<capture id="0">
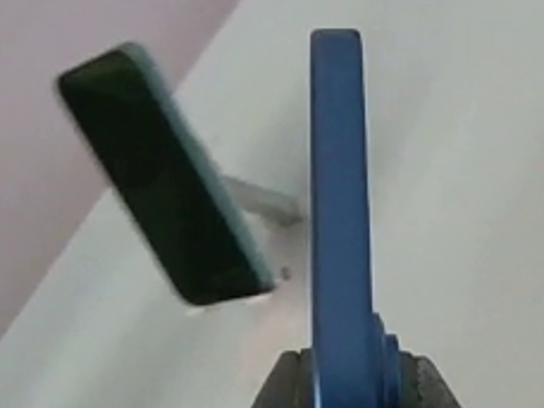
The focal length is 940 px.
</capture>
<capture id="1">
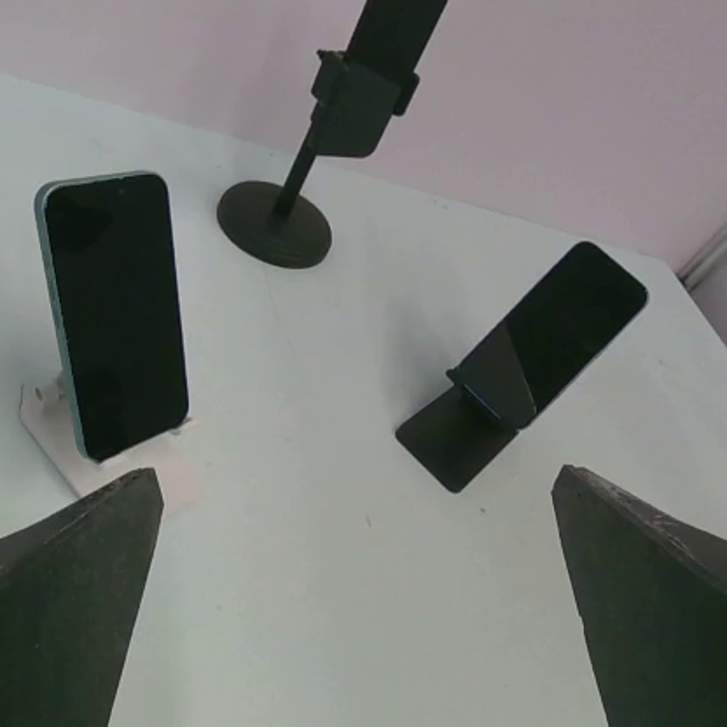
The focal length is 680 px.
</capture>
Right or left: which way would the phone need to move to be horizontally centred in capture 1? right
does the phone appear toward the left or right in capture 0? left
